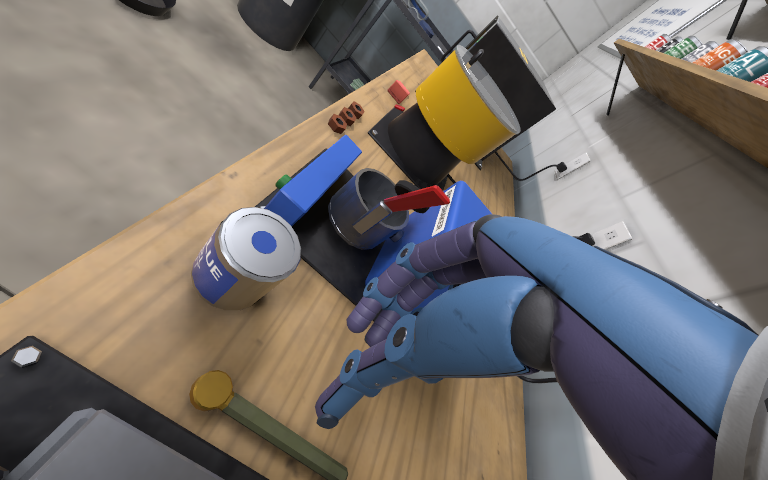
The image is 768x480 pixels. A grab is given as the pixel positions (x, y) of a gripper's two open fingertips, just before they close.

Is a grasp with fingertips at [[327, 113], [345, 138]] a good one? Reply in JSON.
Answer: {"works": true}

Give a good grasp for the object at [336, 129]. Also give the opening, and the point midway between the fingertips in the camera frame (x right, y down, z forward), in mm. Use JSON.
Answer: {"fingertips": [[324, 115], [346, 136]], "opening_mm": 55, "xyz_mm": [-94, -224, 605]}

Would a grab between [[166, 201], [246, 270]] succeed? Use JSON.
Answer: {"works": false, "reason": "finger_hits_object"}

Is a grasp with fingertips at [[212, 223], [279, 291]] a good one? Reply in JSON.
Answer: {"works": true}

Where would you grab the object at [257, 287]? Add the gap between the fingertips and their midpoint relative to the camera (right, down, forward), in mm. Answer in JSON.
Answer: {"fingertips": [[211, 225], [285, 285]], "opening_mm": 90, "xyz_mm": [-132, 17, 302]}

